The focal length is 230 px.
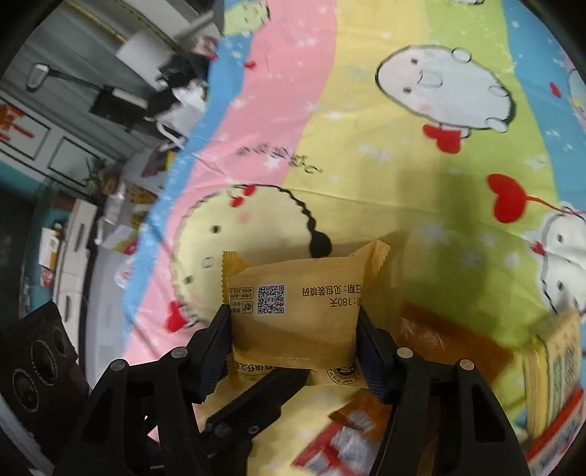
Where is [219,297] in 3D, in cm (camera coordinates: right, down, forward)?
(-6.0, 3.9, 18.0)

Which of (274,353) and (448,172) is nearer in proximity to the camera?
(274,353)

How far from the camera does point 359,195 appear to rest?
0.519 ft

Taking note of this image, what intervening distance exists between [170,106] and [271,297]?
45.8cm

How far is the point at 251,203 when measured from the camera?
7.61 inches

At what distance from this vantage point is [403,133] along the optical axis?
0.507 feet

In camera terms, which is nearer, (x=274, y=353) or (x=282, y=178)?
(x=274, y=353)

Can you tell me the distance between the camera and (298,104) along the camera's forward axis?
207 mm

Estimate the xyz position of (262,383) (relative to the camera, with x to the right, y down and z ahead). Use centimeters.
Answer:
(-1.3, 6.3, 9.3)

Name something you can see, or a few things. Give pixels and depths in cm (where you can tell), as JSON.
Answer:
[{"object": "tan snack packet", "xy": [293, 286], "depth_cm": 10.3}, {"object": "brown wrapper", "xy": [438, 341], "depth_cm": 11.1}, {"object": "yellow-and-red pack", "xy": [556, 434]}, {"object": "red-and-white packet", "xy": [341, 447]}, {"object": "cartoon-print cloth", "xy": [366, 182], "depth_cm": 15.8}]

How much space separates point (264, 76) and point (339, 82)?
10.9 cm

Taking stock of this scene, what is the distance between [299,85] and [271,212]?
16.9 cm

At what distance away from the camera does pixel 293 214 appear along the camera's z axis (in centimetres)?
17.5

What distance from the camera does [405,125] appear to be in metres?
0.15

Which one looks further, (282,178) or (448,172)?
(282,178)

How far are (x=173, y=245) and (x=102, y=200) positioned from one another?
1.93 m

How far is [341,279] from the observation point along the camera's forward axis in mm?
99

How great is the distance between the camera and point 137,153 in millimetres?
1492
